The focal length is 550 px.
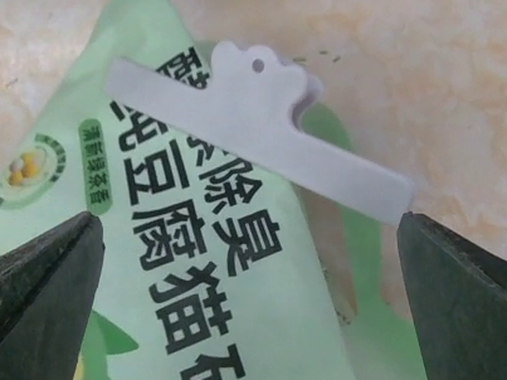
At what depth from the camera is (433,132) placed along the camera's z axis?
14.54 inches

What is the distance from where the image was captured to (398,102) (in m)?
0.37

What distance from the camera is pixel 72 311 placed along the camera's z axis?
13.0cm

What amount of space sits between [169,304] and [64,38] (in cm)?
24.3

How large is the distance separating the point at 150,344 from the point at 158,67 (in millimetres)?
120

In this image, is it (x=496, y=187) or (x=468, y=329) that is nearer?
(x=468, y=329)

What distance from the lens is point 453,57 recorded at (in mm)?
377

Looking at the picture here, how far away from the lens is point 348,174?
212 mm

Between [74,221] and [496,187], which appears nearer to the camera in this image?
[74,221]

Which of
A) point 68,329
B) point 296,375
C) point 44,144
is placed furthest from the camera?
point 44,144

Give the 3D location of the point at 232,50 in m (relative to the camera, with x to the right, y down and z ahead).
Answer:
(-0.009, -0.058, 0.221)

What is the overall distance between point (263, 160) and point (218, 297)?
2.28 inches

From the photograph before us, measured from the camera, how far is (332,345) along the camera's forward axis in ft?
0.64

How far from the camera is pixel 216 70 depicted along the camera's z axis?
228 millimetres

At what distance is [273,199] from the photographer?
0.22 m

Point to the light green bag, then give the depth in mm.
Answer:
(219, 336), 199 mm

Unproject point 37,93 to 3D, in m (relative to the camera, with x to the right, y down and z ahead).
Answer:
(-0.146, -0.065, 0.367)

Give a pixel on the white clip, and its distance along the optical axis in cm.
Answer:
[263, 133], 22.4 cm

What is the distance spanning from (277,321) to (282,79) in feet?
0.30
